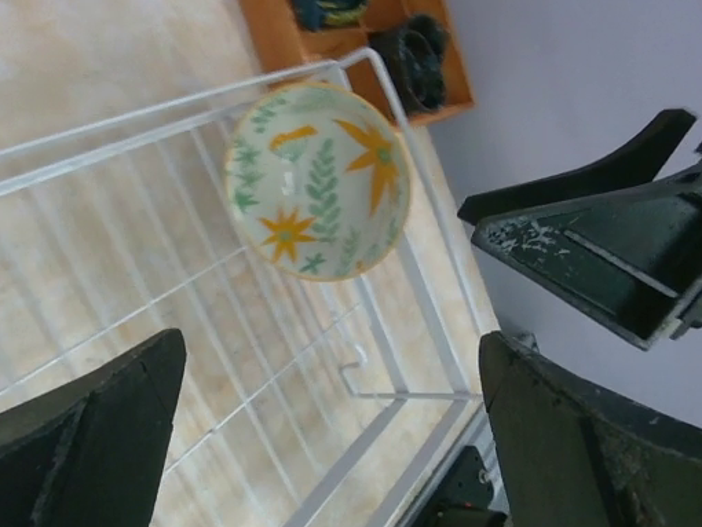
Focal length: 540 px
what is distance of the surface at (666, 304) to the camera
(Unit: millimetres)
The surface at (666, 304) sits about 213 millimetres away.
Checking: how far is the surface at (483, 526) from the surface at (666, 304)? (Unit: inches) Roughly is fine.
About 13 inches, straight-line.
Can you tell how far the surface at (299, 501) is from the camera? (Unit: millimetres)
The camera is 407 millimetres from the surface at (299, 501).
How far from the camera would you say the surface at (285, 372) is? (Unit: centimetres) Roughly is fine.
Looks like 42 centimetres.
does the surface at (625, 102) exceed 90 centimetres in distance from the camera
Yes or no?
no
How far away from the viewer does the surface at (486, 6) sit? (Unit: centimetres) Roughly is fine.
Roughly 60 centimetres from the viewpoint.
